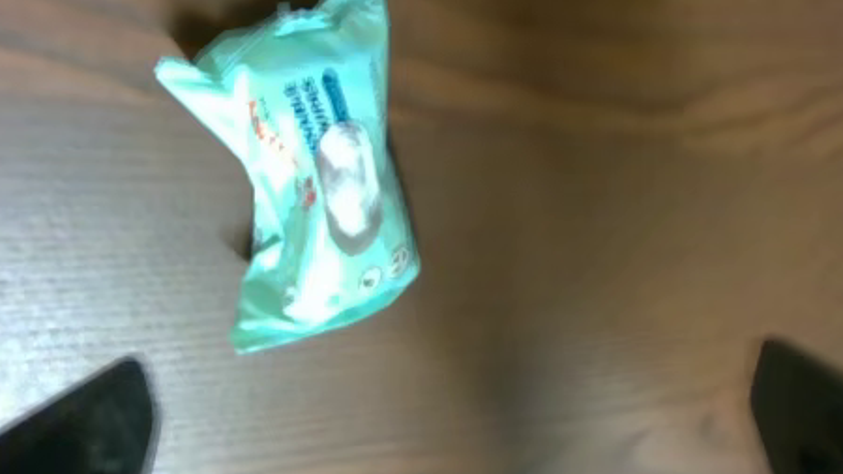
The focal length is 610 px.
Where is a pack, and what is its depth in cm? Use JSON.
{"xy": [315, 165], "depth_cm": 19.1}
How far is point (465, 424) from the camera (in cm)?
30.2
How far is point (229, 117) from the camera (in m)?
0.185
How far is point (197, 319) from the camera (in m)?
0.225
